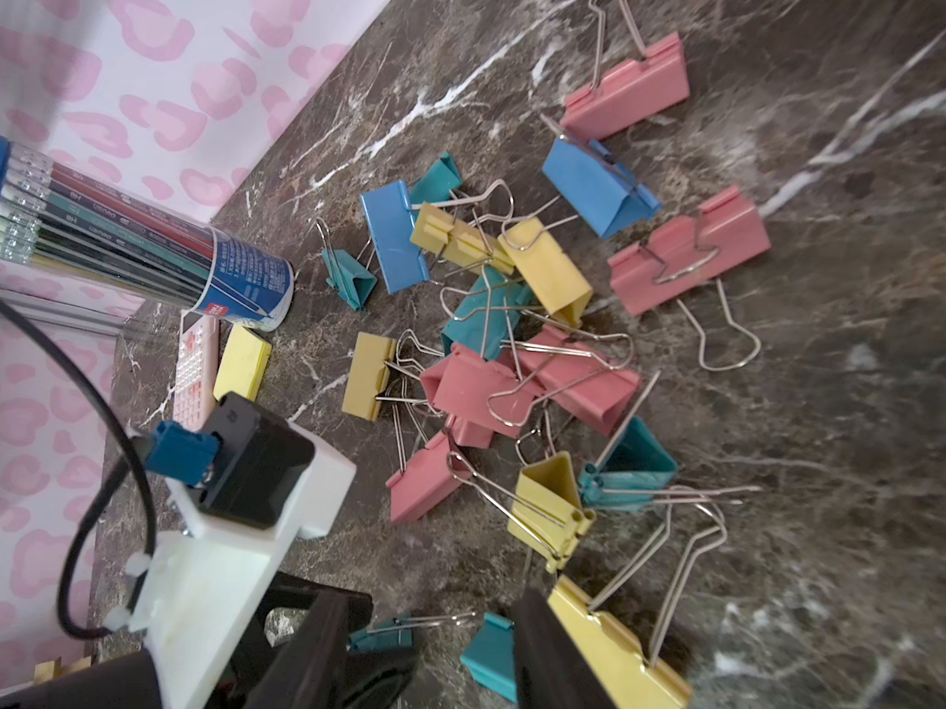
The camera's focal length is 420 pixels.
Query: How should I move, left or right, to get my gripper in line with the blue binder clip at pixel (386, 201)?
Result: Left.
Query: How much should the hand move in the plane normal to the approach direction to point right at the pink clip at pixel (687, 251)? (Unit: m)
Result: 0.098 meters right, 0.057 meters up.
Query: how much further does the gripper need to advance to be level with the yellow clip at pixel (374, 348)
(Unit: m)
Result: Around 0.187 meters.
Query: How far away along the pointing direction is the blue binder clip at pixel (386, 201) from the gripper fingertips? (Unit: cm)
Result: Around 17.9 centimeters.
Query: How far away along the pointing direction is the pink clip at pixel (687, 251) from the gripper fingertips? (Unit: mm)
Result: Around 98 millimeters.
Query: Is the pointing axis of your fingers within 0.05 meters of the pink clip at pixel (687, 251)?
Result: Nope.
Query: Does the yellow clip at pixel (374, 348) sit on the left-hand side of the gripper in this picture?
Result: Yep.
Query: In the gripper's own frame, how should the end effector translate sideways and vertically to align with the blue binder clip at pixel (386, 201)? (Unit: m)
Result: 0.021 meters left, 0.065 meters up.
